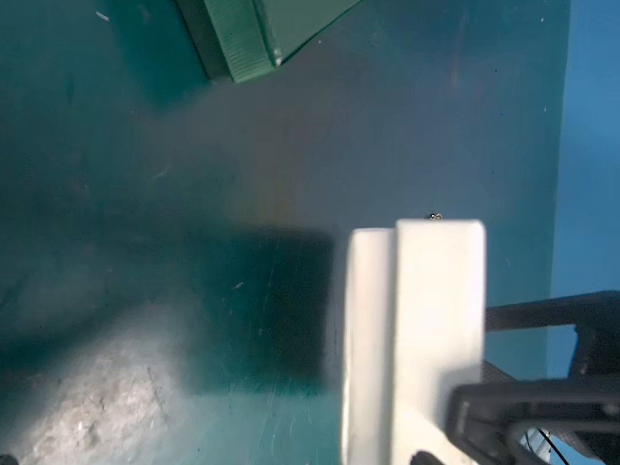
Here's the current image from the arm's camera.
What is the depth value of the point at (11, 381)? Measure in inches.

Approximately 3.4 inches.

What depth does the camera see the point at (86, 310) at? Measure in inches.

Maybe 4.0 inches.

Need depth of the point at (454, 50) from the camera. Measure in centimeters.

It's roughly 28.9 centimeters from the lens.

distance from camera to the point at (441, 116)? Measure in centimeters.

Estimated at 28.0 centimeters.

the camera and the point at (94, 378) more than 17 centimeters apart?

no

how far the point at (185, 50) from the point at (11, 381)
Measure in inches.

The distance is about 4.2 inches.

